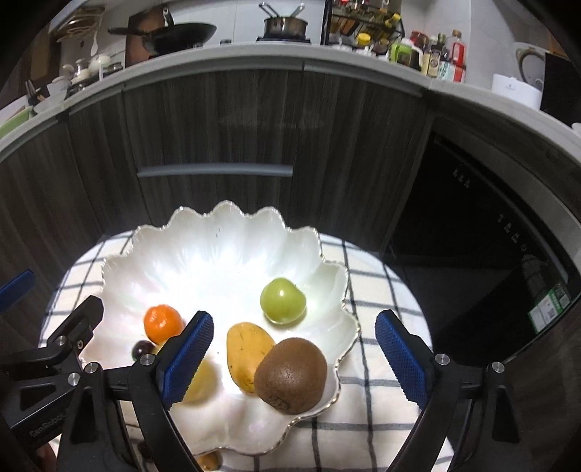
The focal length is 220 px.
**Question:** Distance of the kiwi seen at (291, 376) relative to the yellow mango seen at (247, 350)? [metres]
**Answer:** about 0.061 meters

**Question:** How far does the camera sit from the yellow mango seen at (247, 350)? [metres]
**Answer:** about 0.180 meters

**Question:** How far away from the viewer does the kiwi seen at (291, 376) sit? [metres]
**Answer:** about 0.134 meters

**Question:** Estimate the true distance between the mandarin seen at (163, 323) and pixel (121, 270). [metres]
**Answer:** about 0.097 meters

